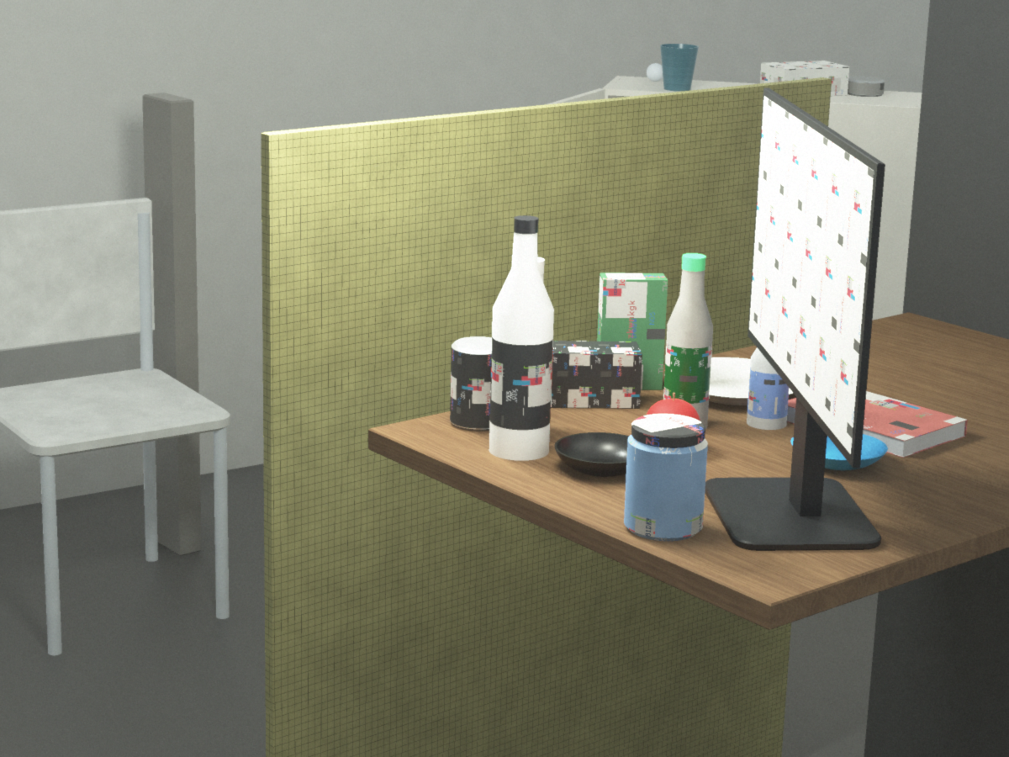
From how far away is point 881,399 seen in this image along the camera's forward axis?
105.68 inches

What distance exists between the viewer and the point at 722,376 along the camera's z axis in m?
2.835

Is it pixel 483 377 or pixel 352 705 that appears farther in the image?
pixel 352 705

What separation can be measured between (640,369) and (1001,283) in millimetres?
737

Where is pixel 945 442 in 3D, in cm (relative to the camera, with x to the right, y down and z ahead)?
(57.7, 8.4, 258.4)

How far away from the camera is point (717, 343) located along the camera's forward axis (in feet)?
10.805

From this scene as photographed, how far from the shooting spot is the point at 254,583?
4.471 m

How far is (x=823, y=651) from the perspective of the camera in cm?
419.8

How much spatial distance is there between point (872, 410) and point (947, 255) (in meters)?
0.618

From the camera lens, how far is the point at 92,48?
15.443ft

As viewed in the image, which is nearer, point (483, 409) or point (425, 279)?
point (483, 409)

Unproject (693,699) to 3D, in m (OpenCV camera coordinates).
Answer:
(0.332, 0.564, 3.473)

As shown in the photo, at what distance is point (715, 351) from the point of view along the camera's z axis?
3294 millimetres

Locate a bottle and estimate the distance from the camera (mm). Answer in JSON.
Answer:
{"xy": [521, 355], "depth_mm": 2432}

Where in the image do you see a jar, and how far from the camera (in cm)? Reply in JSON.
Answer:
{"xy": [665, 477], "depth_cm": 218.9}

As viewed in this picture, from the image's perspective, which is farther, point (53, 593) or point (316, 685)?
point (53, 593)

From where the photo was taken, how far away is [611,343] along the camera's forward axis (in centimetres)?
271.6

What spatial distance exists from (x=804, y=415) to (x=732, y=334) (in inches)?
41.85

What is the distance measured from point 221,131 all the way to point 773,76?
143.9 cm
